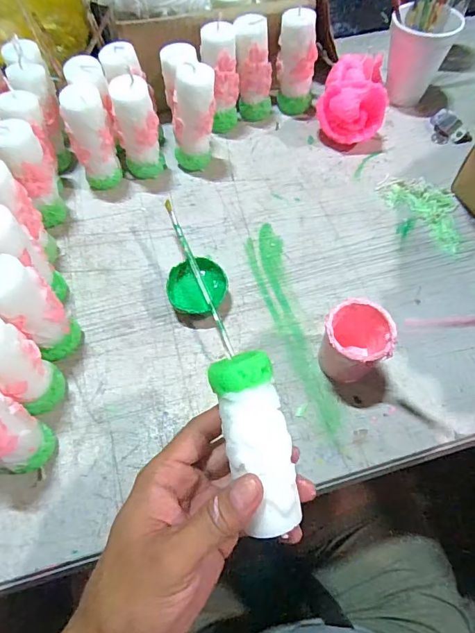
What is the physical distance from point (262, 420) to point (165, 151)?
37.6cm

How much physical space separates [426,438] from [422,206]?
0.249 metres

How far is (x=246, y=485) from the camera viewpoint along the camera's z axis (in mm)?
235

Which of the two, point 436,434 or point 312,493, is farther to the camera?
point 436,434

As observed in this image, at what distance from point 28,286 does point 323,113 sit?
377mm

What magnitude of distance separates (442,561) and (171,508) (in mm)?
410

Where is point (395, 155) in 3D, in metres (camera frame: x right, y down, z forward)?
(0.188, -0.192, 0.496)

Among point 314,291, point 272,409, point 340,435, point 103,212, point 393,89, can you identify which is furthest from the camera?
point 393,89

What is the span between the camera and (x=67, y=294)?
15.83 inches

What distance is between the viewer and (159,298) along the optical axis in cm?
39.8

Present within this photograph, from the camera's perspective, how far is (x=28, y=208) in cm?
36.5

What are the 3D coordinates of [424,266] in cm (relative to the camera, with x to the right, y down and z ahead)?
(18.5, -5.0, 41.0)

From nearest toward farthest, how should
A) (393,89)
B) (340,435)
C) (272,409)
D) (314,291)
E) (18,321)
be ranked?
(272,409) < (18,321) < (340,435) < (314,291) < (393,89)

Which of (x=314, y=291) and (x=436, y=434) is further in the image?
(x=314, y=291)

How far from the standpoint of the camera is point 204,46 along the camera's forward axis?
0.447 m

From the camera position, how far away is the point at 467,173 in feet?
1.400

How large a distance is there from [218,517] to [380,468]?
157 millimetres

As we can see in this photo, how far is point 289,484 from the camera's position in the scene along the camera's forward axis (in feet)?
0.815

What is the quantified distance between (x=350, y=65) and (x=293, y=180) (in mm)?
165

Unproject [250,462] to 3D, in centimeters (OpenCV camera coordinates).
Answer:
(0.8, 8.6, 24.4)

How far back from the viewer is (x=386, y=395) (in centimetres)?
34.8

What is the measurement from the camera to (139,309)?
391 mm

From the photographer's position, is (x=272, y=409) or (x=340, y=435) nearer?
(x=272, y=409)
